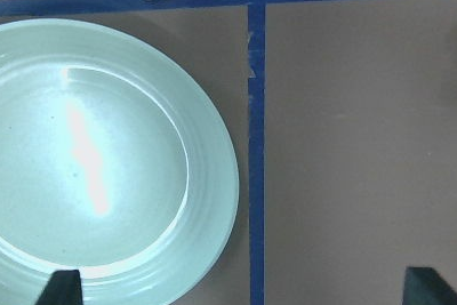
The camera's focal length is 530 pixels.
Straight-line range from the fingertips to the plate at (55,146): 189 mm.
